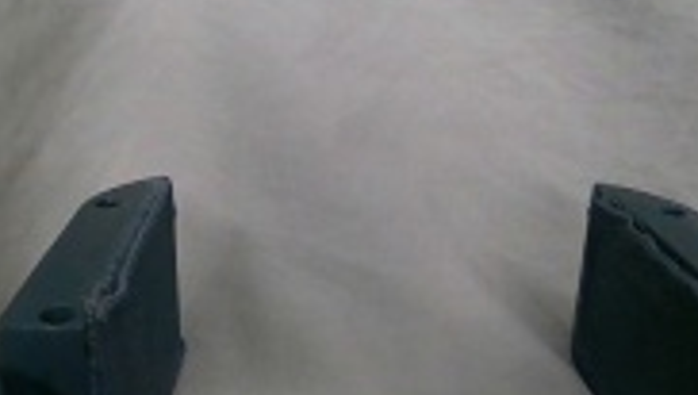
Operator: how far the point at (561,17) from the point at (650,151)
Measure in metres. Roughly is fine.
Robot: Around 0.03 metres, point to point.
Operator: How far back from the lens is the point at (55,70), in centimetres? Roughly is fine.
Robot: The depth is 16 centimetres.
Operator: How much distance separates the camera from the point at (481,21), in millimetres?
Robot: Roughly 162 millimetres.
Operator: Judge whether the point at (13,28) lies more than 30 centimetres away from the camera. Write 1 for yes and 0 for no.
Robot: 0
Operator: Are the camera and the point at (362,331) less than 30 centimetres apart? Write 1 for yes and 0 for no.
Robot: 1
